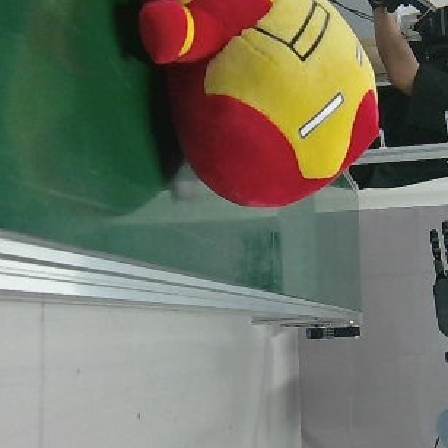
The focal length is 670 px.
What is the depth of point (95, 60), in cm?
30.7
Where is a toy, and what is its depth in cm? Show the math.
Pixel: (269, 72)
Edges: (166, 67), (330, 6)
Apparent span = √((330 − 166)² + (67 − 6)²) = 175 px
True span ≈ 10.1 cm
Distance from the camera = focal length × true span / apparent span = 670 × 10.1 / 175 = 38.7 cm
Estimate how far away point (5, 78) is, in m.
0.238
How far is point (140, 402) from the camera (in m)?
0.804
